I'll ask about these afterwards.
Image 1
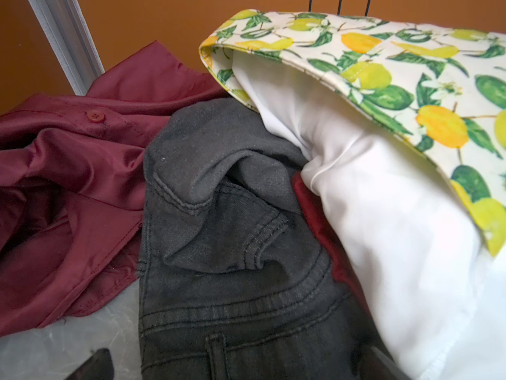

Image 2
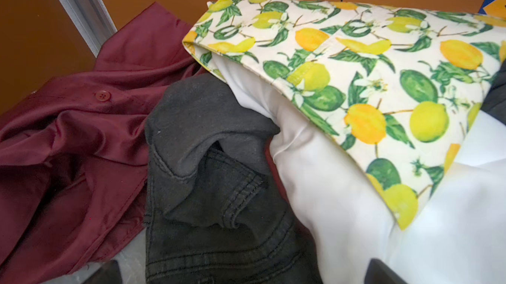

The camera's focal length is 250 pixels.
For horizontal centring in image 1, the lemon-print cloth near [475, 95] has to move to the left.
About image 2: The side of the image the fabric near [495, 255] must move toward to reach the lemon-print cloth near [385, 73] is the left.
